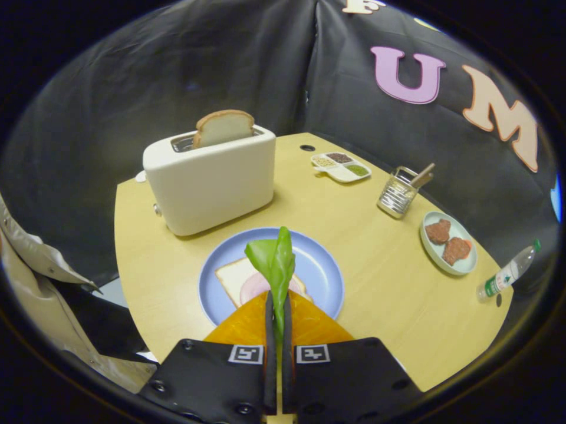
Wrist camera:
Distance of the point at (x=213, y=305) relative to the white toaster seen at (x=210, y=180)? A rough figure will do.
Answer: 204mm
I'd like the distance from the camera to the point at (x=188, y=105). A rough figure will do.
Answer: 578mm
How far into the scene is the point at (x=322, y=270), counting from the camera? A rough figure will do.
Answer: 282mm
